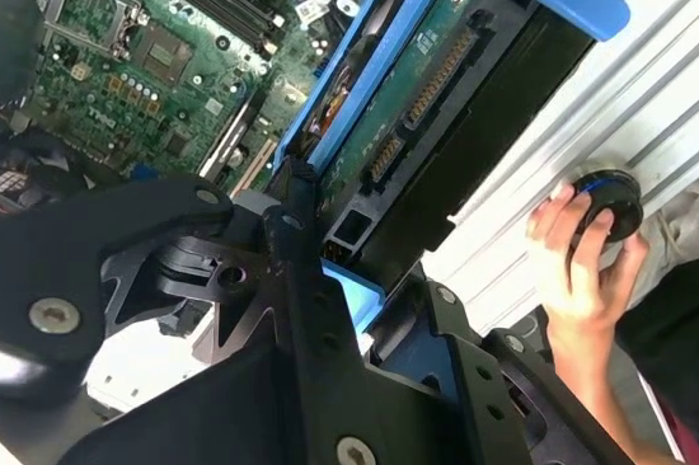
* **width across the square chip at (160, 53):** 39 mm
